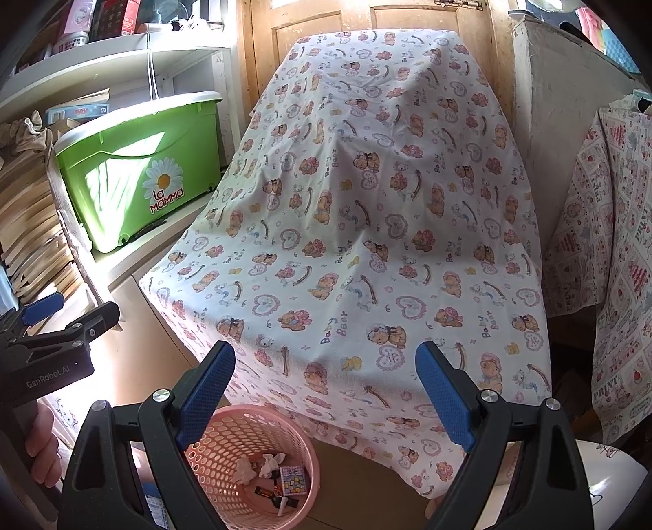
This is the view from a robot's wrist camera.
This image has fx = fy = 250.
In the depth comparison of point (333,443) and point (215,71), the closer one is point (333,443).
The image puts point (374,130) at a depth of 12.8 inches.
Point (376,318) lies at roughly 9.9 inches from the camera.
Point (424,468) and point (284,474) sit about 12.8 inches from each other.
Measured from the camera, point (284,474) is 16.3 inches away.
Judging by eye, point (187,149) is 19.0 inches from the camera.
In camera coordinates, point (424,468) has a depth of 10.0 inches.
